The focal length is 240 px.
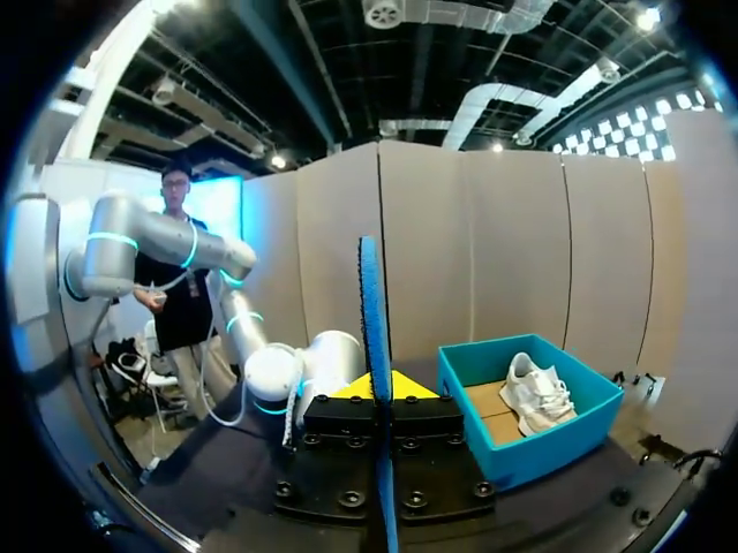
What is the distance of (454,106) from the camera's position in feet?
12.80

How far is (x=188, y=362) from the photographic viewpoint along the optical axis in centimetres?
91.5

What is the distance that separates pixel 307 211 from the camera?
1.79m

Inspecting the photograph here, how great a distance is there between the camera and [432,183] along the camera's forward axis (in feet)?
5.10

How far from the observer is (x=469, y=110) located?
3.67 meters

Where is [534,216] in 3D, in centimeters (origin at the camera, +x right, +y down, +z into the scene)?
(108.9, -49.1, 148.0)

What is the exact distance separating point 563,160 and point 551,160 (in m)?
0.11

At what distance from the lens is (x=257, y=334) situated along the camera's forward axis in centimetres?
47.0

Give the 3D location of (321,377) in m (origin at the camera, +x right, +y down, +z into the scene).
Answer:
(-0.104, 0.153, 0.364)

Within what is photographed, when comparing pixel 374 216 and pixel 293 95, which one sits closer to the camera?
pixel 374 216

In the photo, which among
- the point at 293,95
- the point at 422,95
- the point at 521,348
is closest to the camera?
the point at 521,348

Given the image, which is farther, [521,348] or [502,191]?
[502,191]

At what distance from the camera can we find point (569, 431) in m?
0.24

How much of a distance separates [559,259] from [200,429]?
2.14 meters

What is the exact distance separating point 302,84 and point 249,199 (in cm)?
353.5

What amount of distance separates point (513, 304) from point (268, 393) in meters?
1.75

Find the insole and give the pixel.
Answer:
(371, 346)

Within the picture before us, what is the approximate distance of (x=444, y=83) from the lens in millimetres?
3717
